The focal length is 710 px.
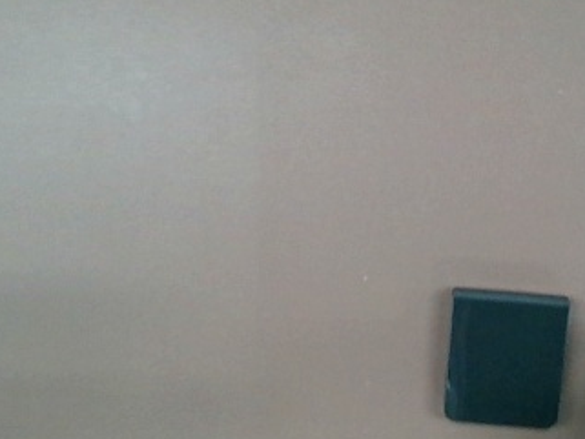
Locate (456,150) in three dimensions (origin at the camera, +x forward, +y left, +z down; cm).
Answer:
(42.8, -10.1, -4.3)

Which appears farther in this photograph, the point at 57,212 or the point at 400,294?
the point at 57,212

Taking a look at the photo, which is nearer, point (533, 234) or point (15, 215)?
point (533, 234)

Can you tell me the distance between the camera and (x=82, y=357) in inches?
19.44

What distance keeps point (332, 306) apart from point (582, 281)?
0.520ft

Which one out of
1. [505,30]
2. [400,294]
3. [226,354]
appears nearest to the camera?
[505,30]

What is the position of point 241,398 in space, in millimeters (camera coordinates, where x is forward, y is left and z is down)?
(472, 32, 118)

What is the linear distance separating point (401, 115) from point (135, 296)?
21.0 centimetres

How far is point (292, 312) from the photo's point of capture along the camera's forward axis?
459mm

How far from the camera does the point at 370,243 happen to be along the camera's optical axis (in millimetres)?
444

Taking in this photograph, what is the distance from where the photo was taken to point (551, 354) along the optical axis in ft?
1.370

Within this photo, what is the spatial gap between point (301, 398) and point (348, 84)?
204 millimetres

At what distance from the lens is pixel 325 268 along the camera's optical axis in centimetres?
45.2

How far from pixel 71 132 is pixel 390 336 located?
0.244 metres

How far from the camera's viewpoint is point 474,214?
1.404 feet

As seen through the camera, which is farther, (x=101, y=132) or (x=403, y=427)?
(x=101, y=132)

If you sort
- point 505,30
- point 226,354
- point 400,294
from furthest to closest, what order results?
point 226,354
point 400,294
point 505,30

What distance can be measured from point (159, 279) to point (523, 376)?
243mm

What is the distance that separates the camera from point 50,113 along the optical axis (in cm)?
48.5

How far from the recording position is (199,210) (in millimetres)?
467

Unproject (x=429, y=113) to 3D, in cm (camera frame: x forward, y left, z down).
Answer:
(43.0, -8.5, -6.5)

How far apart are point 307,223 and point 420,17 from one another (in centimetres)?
14.5

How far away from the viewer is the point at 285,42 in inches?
17.58
